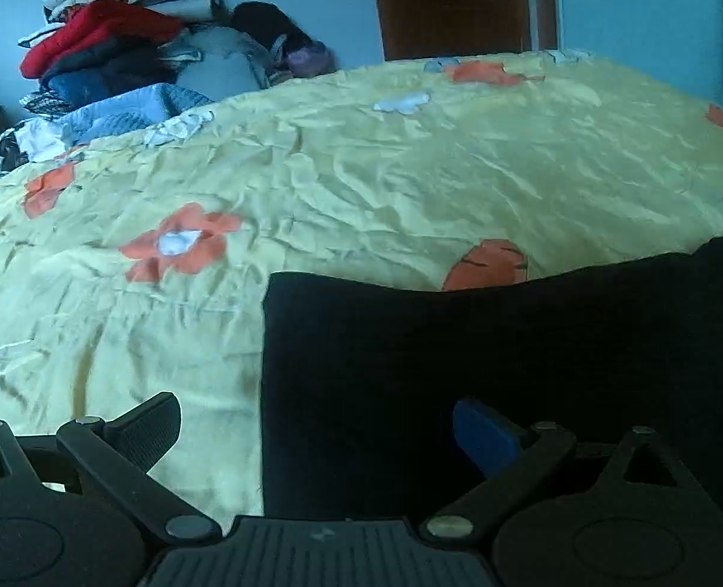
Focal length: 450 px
Determine whether the bedspread at (x=326, y=180) or the black pants at (x=517, y=346) is closer to the camera. Answer: The black pants
Determine whether the surface at (x=341, y=412) or the surface at (x=205, y=78) is closer to the camera. Answer: The surface at (x=341, y=412)
Determine whether the surface at (x=28, y=546) or the surface at (x=466, y=107) is closer to the camera. Answer: The surface at (x=28, y=546)
Determine whether the surface at (x=459, y=349) or the surface at (x=72, y=333) is closer to the camera. Answer: The surface at (x=459, y=349)
